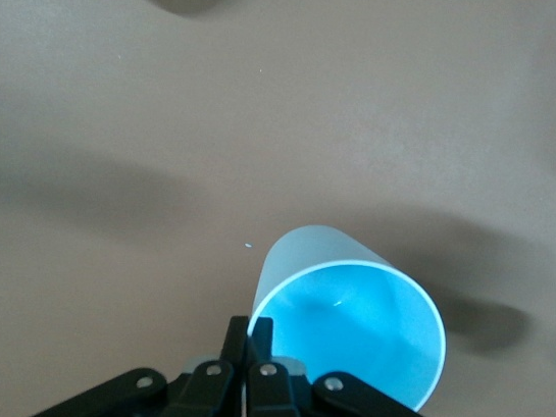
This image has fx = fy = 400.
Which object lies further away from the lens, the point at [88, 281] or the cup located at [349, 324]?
Looks like the point at [88, 281].
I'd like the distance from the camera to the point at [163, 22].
39.6cm or so.
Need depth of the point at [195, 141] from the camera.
The depth is 42.5cm.
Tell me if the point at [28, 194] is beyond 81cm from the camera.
No
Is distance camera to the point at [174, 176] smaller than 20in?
Yes
